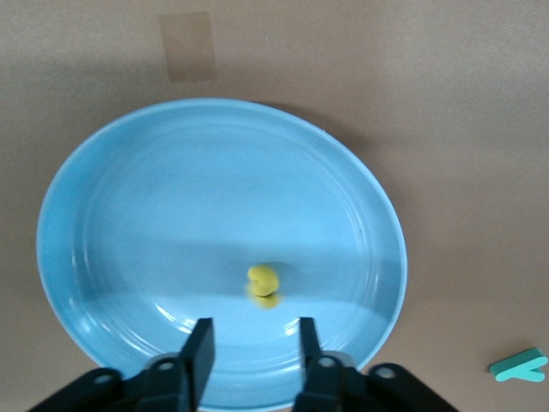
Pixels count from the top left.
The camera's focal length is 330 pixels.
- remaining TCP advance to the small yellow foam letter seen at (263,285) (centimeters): 3
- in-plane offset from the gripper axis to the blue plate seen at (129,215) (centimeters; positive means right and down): -7, -6
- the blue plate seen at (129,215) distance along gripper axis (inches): 1
